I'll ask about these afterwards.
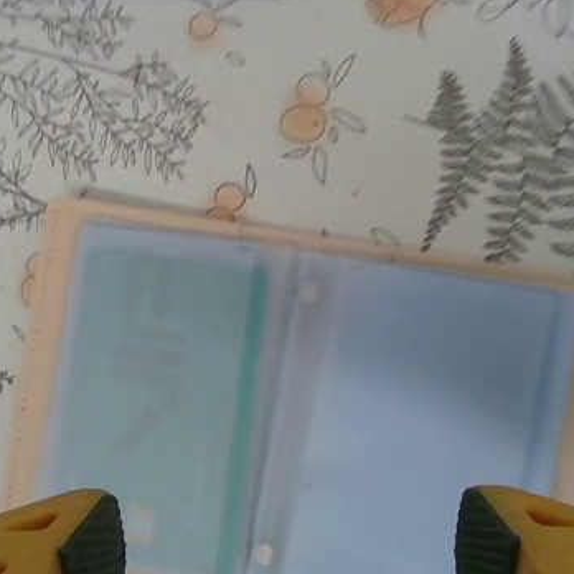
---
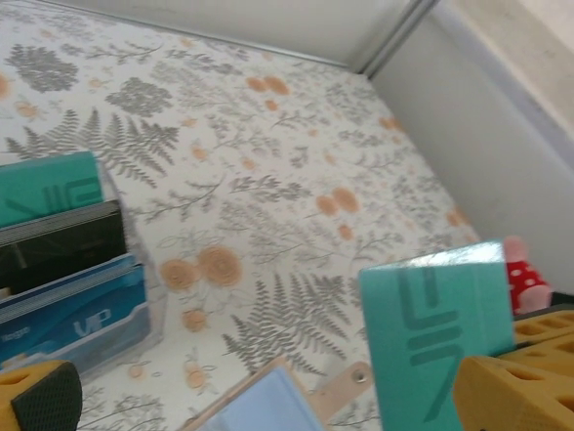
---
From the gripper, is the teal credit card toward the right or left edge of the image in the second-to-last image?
left
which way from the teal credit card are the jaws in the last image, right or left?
left
